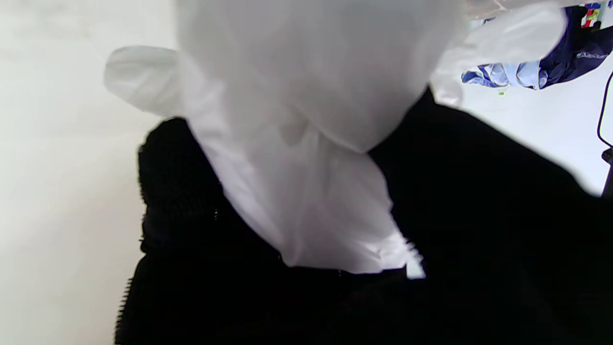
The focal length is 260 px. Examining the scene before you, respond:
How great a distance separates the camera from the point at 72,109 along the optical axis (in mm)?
325

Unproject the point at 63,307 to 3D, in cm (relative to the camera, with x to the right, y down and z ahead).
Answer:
(-32.6, 19.0, 35.8)

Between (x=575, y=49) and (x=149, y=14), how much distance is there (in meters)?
1.203

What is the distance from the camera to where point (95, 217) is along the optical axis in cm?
36.5

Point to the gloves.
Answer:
(306, 143)

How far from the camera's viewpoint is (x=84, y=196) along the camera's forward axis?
13.85 inches

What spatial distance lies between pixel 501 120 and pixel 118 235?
1.514 m

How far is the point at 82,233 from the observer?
1.175 ft

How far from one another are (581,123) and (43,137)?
1.834 metres

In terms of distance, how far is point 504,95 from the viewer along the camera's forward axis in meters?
1.193

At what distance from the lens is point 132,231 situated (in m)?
0.401

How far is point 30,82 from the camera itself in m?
0.294

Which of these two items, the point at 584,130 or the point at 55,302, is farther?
the point at 584,130

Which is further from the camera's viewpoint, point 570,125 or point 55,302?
point 570,125

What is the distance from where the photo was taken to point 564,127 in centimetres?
118.8

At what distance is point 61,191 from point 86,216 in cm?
4.5

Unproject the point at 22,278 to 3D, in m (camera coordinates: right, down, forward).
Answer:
(-0.351, 0.137, 0.325)

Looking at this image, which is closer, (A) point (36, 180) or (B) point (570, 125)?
(A) point (36, 180)
